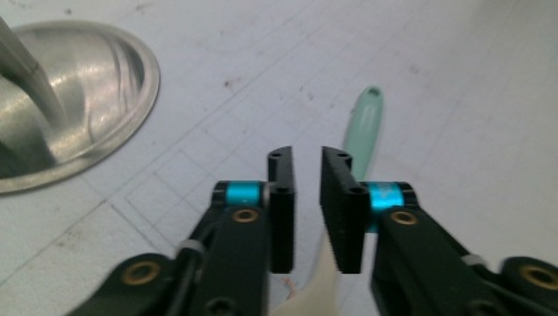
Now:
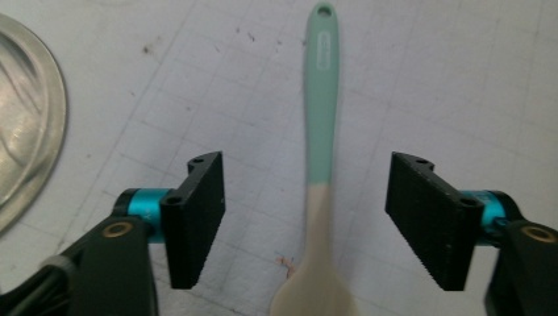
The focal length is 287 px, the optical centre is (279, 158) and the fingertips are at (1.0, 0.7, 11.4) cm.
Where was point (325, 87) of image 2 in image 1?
[362, 146]
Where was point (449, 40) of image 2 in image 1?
[479, 140]
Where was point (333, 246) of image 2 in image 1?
[339, 283]
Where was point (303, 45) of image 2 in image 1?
[351, 112]
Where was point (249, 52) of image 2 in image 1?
[306, 105]
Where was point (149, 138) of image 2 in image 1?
[205, 144]
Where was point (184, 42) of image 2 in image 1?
[257, 86]
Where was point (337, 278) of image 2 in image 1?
[337, 313]
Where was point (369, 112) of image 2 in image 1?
[397, 177]
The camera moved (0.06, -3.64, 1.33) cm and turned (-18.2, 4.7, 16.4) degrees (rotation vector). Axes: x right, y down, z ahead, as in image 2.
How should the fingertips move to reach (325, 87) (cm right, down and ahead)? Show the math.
Match in image 1: (362, 146)
Lens distortion: small
Corrected for the turn = (362, 146) rotated by (18.2, -4.7, -16.4) degrees = (322, 31)
Disparity in y = 31 − 87 = -56 px
Pixels from centre = 31 − 158 = -127 px
Depth = (focal length × move down − pixels from centre × move ahead) / disparity = (287 × (-3.64) − (-127) × 1.33) / (-56) = (-1044.68 − (-168.91)) / (-56) = -875.77 / (-56) = 15.6 cm
Right of the camera = (x − centre x) × depth / focal length = (325 − 279) × 15.6 / 287 = 2.5 cm
Down from the camera = (y − centre y) × depth / focal length = (87 − 158) × 15.6 / 287 = -3.9 cm
Offset = (right, down, depth) − fingertips = (2.5, -3.9, 15.6) − (1.0, 0.7, 11.4) = (1.5, -4.6, 4.2) cm
Between the fingers? no
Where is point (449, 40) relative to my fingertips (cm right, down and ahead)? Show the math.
Match in image 1: (479, 140)
Lens distortion: small
Corrected for the turn = (479, 140) rotated by (18.2, -4.7, -16.4) degrees = (438, -10)
Disparity in y = -10 − 40 = -50 px
Pixels from centre = -10 − 158 = -168 px
Depth = (focal length × move down − pixels from centre × move ahead) / disparity = (287 × (-3.64) − (-168) × 1.33) / (-50) = (-1044.68 − (-223.44)) / (-50) = -821.24 / (-50) = 16.4 cm
Right of the camera ≈ 9.9 cm
Down from the camera ≈ -6.8 cm
Offset = (right, down, depth) − fingertips = (9.9, -6.8, 16.4) − (1.0, 0.7, 11.4) = (8.9, -7.5, 5.0) cm
Between the fingers? no
